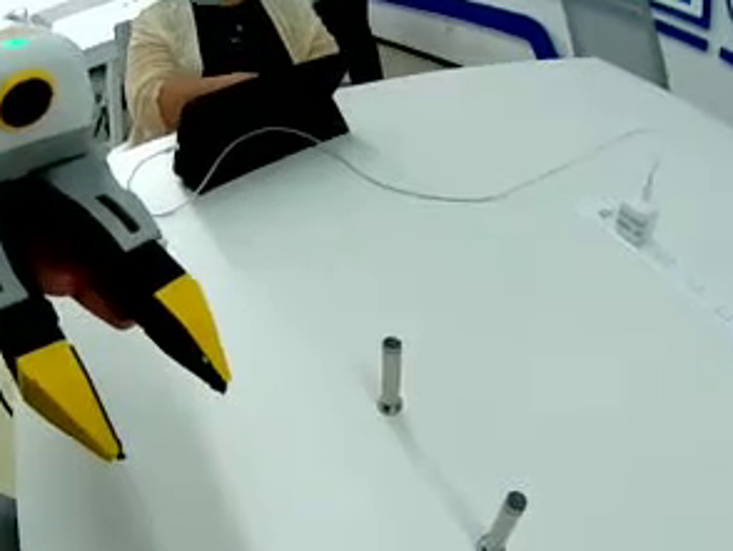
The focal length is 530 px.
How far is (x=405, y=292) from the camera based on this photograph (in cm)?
42.6

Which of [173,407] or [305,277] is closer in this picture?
[173,407]

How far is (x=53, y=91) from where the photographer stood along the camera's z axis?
16.5 cm

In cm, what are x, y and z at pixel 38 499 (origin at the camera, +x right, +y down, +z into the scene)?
(-21.1, 14.3, 27.0)

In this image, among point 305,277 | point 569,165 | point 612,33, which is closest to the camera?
point 305,277

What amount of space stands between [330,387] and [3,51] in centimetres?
28.0

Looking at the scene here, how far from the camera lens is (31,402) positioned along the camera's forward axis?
153 mm

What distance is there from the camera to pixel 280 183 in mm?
585

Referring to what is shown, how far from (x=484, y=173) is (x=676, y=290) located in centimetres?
24.9

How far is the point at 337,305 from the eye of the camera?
16.37 inches

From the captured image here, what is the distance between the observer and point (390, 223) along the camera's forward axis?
1.662 ft

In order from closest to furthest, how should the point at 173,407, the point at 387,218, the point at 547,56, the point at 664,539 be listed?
the point at 664,539 < the point at 173,407 < the point at 387,218 < the point at 547,56

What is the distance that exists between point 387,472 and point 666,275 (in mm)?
342

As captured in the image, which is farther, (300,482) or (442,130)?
(442,130)

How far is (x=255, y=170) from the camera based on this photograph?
61.3 centimetres

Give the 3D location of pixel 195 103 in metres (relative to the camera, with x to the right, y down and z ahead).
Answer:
(-0.165, -0.183, 0.504)

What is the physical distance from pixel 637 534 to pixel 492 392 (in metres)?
0.14

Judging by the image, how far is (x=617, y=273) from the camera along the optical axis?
1.475 feet

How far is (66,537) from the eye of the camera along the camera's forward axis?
251 millimetres

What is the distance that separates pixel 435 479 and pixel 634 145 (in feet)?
2.00

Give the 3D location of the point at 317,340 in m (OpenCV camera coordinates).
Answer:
(-0.036, 0.048, 0.385)

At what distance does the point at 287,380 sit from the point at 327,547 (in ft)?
0.42

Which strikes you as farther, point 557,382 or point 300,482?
point 557,382
